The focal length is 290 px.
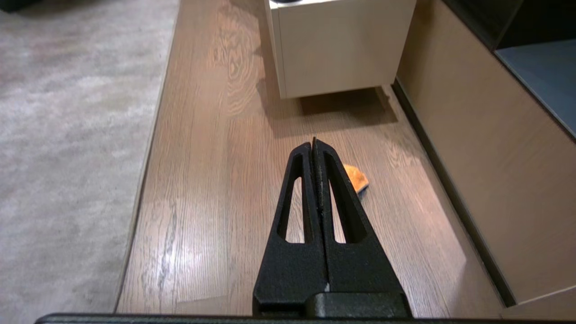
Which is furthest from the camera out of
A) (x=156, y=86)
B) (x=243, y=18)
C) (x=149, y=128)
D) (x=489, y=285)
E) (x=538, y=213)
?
(x=243, y=18)

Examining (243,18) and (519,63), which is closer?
(519,63)

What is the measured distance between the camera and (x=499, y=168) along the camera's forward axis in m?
0.620

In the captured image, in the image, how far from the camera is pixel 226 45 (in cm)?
132.9

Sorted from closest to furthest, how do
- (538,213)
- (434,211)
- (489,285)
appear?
(538,213)
(489,285)
(434,211)

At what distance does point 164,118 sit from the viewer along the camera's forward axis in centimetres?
107.1

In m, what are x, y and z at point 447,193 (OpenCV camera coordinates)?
(0.467, 0.092, 0.820)

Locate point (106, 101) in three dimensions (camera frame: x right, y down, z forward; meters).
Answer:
(-0.710, -0.239, 1.143)

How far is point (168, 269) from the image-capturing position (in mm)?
744

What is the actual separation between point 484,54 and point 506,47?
0.128 feet

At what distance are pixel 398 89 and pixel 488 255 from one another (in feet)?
1.994

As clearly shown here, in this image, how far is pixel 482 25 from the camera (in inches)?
24.11

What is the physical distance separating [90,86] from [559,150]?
4.935 ft

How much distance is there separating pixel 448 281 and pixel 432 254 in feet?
0.230

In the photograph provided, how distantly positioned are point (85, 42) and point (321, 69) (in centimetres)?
126.3

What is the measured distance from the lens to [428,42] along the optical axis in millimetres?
812

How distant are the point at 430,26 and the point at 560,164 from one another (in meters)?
0.489

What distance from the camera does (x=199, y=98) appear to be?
112.4 cm

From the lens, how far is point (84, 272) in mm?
743

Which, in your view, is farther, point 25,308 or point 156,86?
point 156,86

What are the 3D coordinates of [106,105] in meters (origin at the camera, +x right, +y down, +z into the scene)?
(-0.700, -0.222, 1.128)

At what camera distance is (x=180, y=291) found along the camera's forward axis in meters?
0.710

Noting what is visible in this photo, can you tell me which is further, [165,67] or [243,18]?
[243,18]
